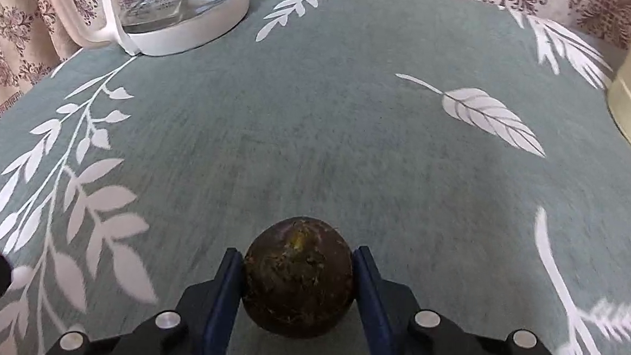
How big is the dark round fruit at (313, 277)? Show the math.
Real size ≈ 3.4 cm
Endpoints: (246, 277), (352, 277)
Size in pixels = 352 − 246 = 106 px
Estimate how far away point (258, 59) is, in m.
0.257
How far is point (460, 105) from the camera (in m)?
0.195
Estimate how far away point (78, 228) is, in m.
0.168
